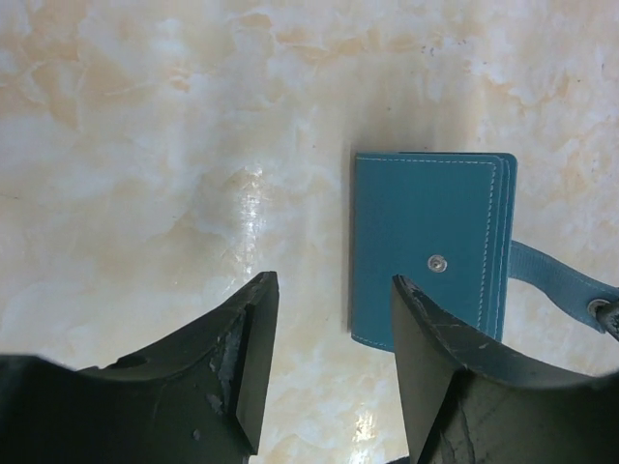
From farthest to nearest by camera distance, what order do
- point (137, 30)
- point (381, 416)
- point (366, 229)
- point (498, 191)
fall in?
point (381, 416) > point (366, 229) > point (498, 191) > point (137, 30)

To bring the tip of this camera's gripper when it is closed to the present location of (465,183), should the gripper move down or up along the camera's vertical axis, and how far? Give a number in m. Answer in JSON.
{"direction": "up", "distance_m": 0.042}

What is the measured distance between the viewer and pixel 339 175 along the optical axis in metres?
0.220

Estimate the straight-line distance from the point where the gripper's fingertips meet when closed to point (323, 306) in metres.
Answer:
0.084

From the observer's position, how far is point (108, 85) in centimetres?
16.2

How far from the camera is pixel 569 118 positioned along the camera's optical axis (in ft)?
1.027

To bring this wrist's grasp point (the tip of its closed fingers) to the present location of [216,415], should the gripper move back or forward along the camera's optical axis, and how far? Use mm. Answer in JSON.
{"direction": "back", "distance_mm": 73}

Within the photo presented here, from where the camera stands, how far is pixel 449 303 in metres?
0.201

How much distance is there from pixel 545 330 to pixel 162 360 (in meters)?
0.366

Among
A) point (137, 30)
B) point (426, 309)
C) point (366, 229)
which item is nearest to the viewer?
point (426, 309)

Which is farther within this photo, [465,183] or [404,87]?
[404,87]

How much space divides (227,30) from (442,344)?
157mm

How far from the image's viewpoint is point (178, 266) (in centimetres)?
18.7

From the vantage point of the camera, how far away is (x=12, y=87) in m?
0.148

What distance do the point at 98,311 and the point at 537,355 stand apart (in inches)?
13.57

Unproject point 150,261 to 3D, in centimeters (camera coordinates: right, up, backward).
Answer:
(-6.7, -1.3, -18.1)

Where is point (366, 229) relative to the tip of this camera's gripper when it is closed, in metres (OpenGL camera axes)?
(0.022, 0.021, -0.069)

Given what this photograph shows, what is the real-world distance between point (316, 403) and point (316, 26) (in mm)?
201

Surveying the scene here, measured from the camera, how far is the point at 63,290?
0.166m

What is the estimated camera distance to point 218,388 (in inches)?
3.03

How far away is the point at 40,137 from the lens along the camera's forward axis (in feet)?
0.505

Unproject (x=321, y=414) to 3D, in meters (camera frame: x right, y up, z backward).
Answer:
(0.007, -0.106, -0.243)

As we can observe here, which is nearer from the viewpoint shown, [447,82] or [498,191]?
[498,191]

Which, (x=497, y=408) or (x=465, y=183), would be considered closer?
(x=497, y=408)

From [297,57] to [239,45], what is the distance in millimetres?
28

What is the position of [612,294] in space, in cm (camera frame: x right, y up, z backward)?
(12.6, -2.6, -16.6)

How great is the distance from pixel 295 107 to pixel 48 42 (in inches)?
3.90
